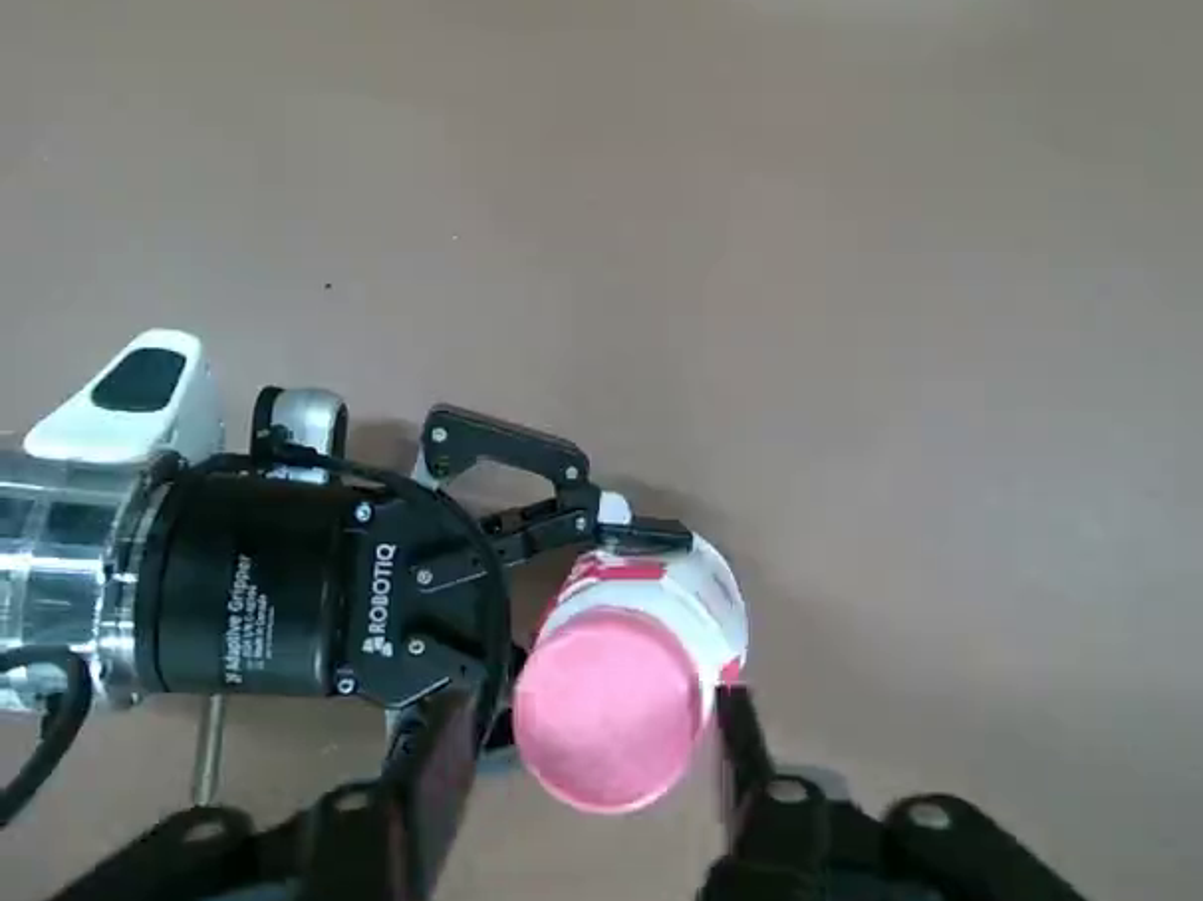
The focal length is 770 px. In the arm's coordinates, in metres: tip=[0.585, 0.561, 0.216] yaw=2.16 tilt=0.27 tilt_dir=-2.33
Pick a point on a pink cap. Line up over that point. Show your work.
Pink cap: at (606, 701)
Spot straight below the gripper: (602, 704)
Offset right in the image: about 0.001 m
Offset up in the image: about 0.000 m
Image right, in the arm's axes = (cos(yaw), sin(yaw)) = (cos(2.16), sin(2.16)) = (-0.556, 0.831)
Image up, in the arm's axes = (-sin(yaw), cos(yaw)) = (-0.831, -0.556)
Move = offset right * image right + offset up * image up = 0.001 * (-0.556, 0.831) + 0.000 * (-0.831, -0.556) = (-0.001, 0.001) m
Goal = tip + move = (0.585, 0.561) + (-0.001, 0.001) = (0.584, 0.562) m
Length of the move = sqrt((-0.001)^2 + 0.001^2) = 0.001 m
Already lined up (within 0.02 m)? 0.001 < 0.02, so yes
